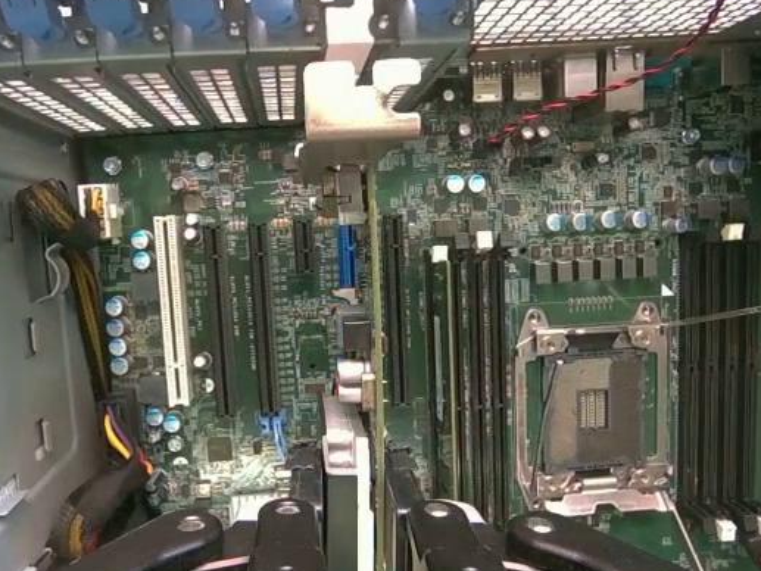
In 'from the camera, the empty CPU socket is on the ___ of the blue latches', which option is correct, right or left?
=> Right
If the blue latches and the empty CPU socket were swept rightward together in the camera's view, which of the empty CPU socket or the blue latches would be at the back, liable to be bumped from behind?
=> The blue latches
If depth keying removed only the more distant of the empty CPU socket and the blue latches, would the blue latches disappear from the picture?
=> No
